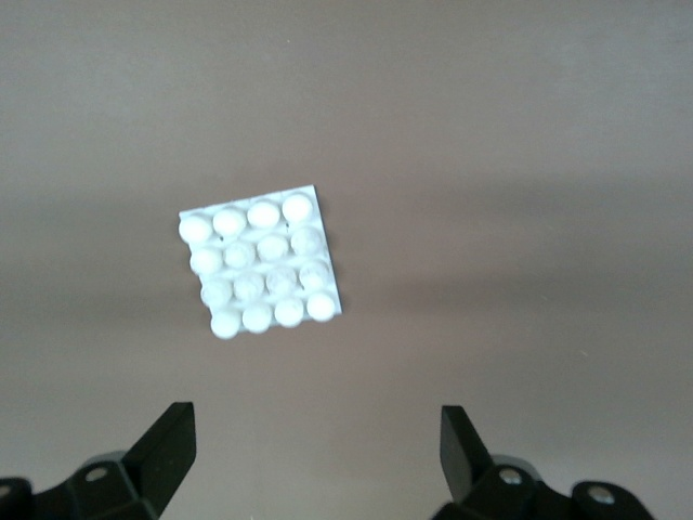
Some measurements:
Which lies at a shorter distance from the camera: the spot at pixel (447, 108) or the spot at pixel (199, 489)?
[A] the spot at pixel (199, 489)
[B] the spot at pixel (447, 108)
[B] the spot at pixel (447, 108)
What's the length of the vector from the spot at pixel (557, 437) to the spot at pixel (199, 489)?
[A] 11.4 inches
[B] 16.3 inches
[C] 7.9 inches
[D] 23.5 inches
[B] 16.3 inches
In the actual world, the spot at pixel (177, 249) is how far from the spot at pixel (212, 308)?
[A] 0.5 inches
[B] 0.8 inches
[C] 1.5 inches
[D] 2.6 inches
[D] 2.6 inches
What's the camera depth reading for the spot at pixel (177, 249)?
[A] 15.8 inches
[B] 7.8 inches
[A] 15.8 inches
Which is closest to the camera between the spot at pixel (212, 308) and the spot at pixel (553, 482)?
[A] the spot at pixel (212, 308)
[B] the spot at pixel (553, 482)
[A] the spot at pixel (212, 308)
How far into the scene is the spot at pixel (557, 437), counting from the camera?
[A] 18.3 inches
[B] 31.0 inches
[A] 18.3 inches
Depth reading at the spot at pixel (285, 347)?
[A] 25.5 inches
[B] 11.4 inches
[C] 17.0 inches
[C] 17.0 inches
